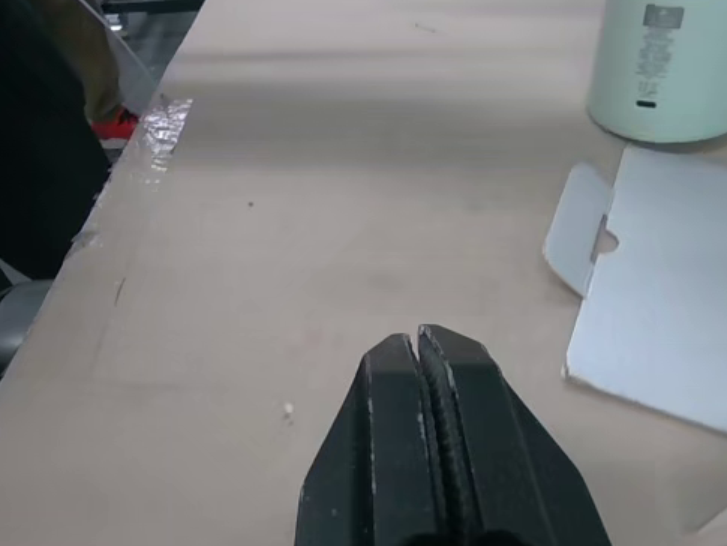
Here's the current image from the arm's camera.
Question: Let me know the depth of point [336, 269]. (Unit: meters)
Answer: About 0.235 m.

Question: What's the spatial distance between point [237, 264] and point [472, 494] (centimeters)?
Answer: Straight line: 19.2 cm.

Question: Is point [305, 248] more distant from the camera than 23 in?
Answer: no

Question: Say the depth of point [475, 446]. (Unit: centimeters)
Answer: That's 6.4 cm.

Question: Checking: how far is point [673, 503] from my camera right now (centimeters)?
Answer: Roughly 16.6 cm.

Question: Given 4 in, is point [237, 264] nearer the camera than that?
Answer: no

